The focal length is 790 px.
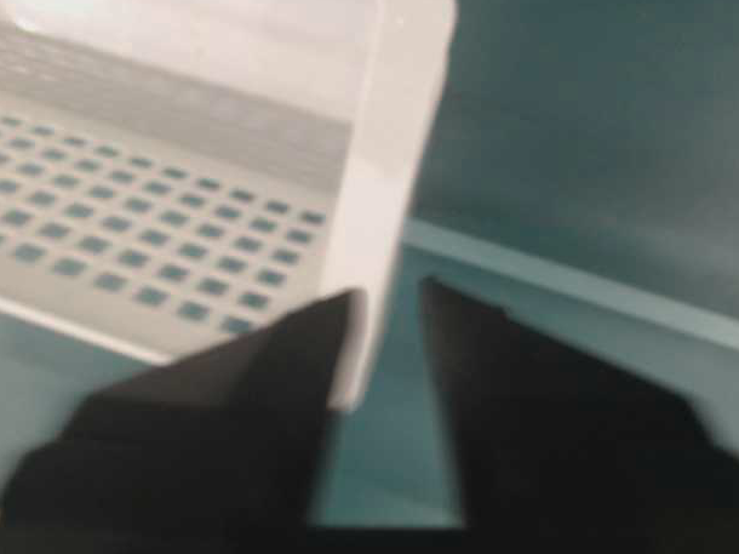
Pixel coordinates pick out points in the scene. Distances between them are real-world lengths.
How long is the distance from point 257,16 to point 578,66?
4.78 inches

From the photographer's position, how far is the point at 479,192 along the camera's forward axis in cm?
31.9

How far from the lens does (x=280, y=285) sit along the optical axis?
27.9 cm

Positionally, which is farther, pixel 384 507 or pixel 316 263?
pixel 384 507

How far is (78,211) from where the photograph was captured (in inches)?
11.46

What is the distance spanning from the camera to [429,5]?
0.583 feet

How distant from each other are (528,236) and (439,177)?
44mm

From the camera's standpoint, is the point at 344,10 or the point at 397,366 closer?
the point at 344,10

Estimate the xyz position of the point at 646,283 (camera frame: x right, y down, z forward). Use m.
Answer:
(0.112, 0.002, 0.319)

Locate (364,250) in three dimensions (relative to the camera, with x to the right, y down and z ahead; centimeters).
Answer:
(-0.1, -0.7, 21.4)

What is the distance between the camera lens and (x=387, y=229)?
210 mm

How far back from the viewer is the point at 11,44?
1.066ft

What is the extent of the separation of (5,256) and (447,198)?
0.551ft

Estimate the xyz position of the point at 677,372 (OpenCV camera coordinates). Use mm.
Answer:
(131, 41, 335)

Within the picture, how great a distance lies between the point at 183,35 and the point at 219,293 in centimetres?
10.8

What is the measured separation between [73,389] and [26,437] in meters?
0.051

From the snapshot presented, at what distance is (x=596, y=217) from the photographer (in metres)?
0.312

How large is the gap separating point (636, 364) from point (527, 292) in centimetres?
5.7

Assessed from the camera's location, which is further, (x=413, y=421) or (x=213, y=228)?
(x=413, y=421)

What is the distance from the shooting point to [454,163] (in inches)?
12.42

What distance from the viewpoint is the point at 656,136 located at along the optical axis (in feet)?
0.956
